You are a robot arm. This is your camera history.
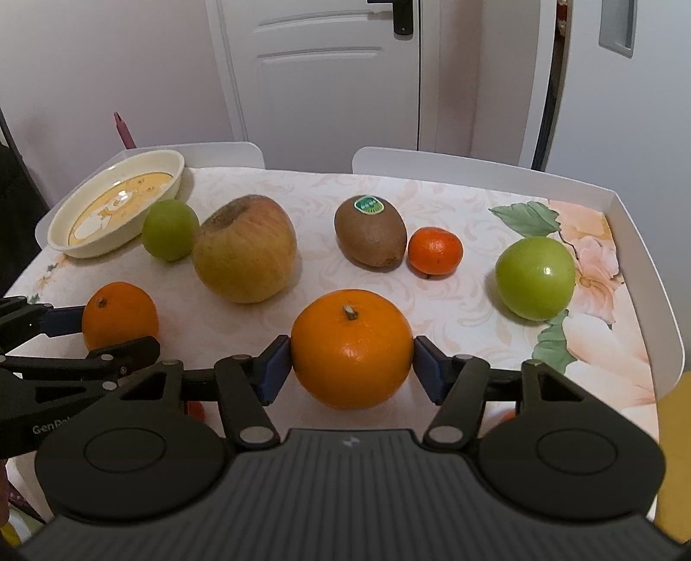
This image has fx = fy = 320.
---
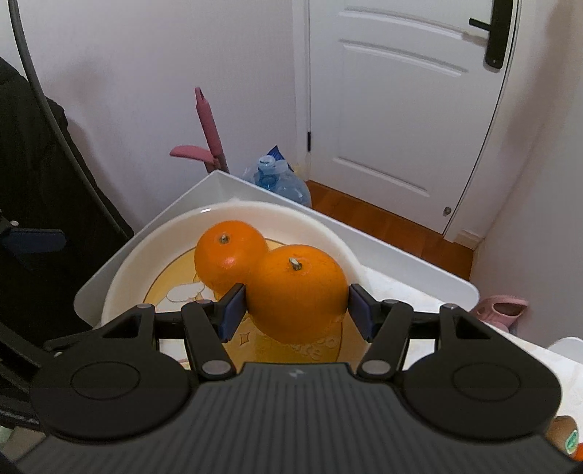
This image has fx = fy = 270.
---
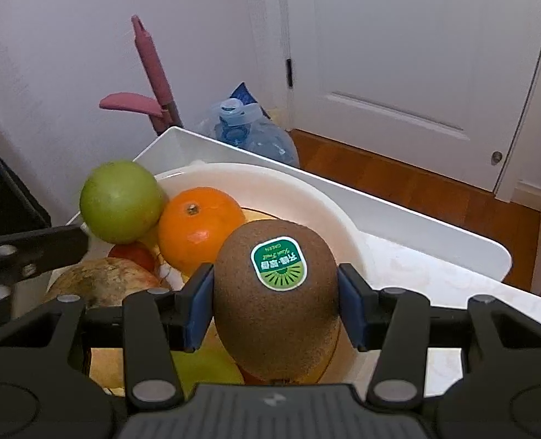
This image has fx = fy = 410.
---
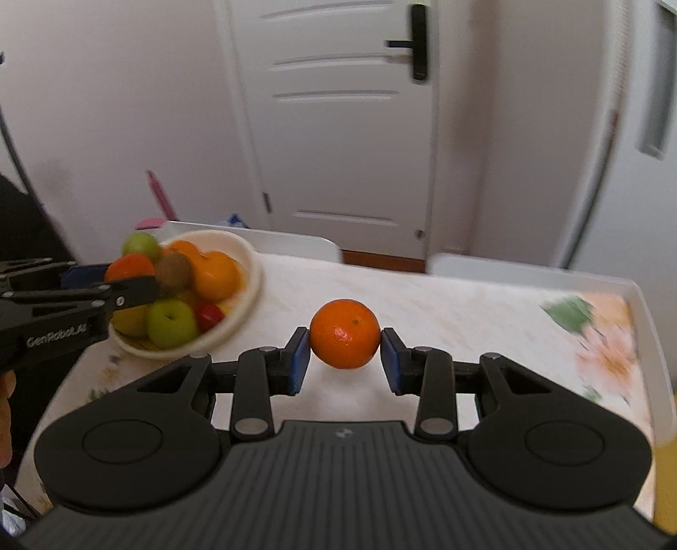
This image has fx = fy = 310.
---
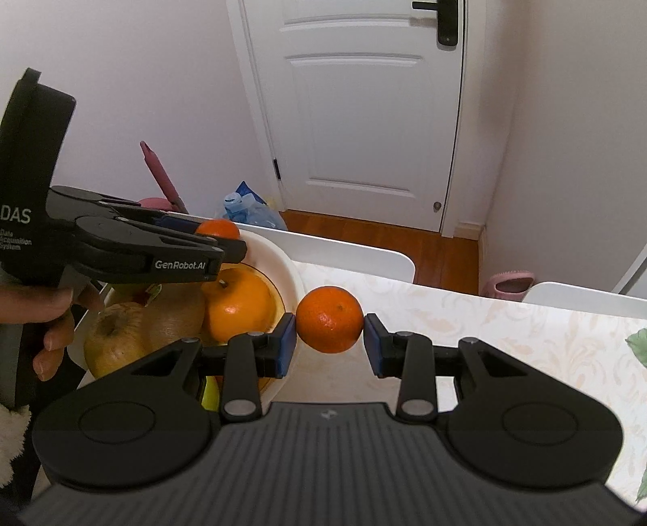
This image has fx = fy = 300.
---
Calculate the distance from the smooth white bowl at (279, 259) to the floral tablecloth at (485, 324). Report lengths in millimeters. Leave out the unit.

183

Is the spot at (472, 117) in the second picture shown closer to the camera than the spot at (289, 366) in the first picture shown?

no

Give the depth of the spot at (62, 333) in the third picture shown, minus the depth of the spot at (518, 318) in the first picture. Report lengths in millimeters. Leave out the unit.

-121

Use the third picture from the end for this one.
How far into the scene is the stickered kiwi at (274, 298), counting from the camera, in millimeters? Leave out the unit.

122

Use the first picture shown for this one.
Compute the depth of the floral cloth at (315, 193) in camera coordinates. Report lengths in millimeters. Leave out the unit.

307

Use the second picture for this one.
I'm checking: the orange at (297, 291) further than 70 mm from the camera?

yes

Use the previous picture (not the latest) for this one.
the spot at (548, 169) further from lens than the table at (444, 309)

yes

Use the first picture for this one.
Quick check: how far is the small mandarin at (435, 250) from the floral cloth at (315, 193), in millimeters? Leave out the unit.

146

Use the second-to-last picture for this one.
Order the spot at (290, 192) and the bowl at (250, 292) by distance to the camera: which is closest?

bowl at (250, 292)

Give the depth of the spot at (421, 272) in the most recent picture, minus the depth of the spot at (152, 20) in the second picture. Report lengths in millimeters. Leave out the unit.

753

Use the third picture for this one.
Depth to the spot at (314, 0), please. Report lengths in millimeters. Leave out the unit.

1069

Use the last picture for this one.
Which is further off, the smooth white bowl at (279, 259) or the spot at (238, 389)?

smooth white bowl at (279, 259)

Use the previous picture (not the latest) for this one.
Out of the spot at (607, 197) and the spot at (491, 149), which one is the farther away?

spot at (491, 149)

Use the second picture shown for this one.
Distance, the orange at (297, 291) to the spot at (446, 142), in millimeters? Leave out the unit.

1031

